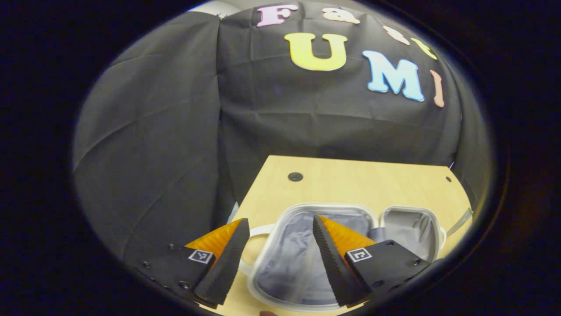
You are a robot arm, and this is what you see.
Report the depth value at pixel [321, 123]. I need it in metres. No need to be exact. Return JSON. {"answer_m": 0.81}
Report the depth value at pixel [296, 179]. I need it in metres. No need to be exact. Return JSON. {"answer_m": 0.60}
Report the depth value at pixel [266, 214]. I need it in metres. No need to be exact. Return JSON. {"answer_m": 0.43}
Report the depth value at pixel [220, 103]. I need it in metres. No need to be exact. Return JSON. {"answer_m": 0.89}
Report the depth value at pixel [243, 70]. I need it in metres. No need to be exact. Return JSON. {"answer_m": 0.72}
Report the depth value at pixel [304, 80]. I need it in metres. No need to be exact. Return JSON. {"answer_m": 0.70}
